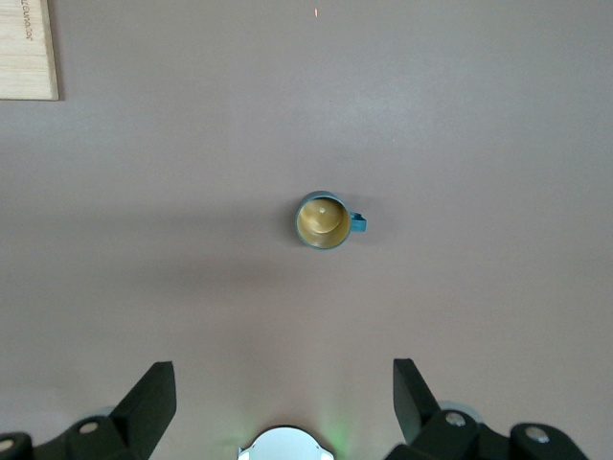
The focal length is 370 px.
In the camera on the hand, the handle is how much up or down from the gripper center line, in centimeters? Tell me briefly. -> Go 2.4 centimeters up.
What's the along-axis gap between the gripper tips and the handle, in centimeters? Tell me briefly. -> Close to 42.4 centimeters.
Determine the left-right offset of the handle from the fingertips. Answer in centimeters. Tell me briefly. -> About 9.3 centimeters right.
